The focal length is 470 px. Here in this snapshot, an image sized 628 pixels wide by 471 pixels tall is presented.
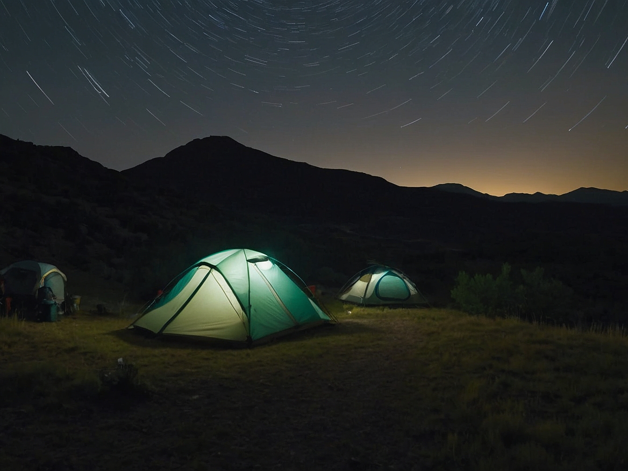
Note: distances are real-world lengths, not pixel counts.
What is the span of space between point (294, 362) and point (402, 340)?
2930 millimetres

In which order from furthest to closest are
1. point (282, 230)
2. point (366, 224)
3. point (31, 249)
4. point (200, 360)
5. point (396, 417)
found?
point (366, 224), point (282, 230), point (31, 249), point (200, 360), point (396, 417)

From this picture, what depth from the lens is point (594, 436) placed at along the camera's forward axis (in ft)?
16.9

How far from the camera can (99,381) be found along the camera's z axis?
261 inches

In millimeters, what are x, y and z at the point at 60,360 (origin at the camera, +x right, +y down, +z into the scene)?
(-4448, 2198, 8189)

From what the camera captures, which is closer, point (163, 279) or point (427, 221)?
point (163, 279)

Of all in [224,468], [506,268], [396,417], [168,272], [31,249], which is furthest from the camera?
[31,249]

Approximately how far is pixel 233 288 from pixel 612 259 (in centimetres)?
3994

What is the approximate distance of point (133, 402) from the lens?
20.4ft

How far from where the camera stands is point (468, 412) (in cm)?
587

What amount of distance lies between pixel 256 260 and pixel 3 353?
17.2ft

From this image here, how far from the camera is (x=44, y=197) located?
33.3 meters

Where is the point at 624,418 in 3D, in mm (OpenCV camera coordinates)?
(3512, 2076, 5501)

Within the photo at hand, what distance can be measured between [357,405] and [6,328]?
25.5 ft

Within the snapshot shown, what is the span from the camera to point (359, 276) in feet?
57.1

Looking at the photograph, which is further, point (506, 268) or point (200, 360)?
point (506, 268)

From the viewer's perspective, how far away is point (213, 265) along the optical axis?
10558 mm

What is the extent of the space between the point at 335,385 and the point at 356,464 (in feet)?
8.54

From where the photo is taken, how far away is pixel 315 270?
82.7 ft

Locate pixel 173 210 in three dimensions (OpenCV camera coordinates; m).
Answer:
(-12.71, -2.24, 42.35)

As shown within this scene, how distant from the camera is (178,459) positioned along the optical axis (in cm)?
468

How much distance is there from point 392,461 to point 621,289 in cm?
2933

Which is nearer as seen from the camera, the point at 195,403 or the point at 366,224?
the point at 195,403
